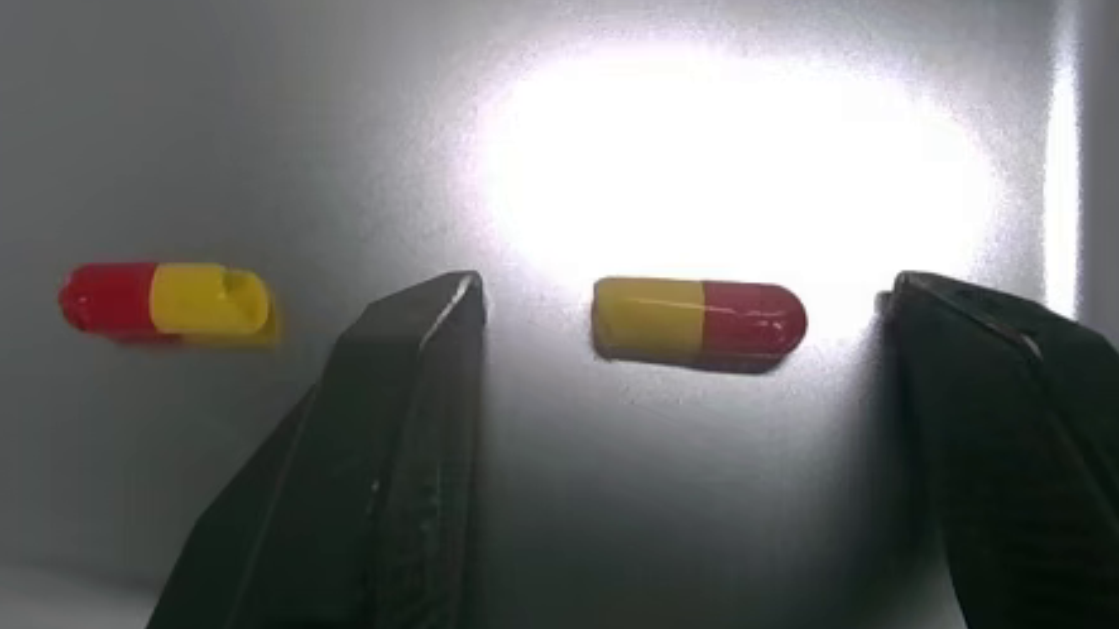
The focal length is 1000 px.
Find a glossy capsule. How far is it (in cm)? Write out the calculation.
Pixel: (726, 327)
Edges: (591, 317), (803, 330)
Span in the image = √((803 − 591)² + (330 − 317)²) = 212 px
Actual span ≈ 2.1 cm
Depth = focal length × actual span ÷ span in the image = 1000 × 2.1 ÷ 212 = 9.9 cm
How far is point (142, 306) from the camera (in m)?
0.099
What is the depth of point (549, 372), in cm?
10.2
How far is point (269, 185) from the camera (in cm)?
10.8
